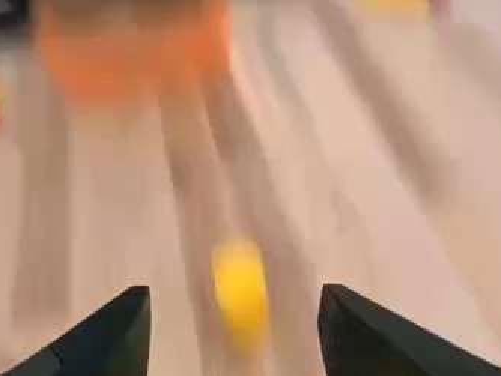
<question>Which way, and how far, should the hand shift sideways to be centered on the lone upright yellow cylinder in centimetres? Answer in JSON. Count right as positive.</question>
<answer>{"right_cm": 1.8}</answer>
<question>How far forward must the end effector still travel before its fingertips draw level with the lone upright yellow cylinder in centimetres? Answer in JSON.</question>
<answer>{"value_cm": 15.0}</answer>
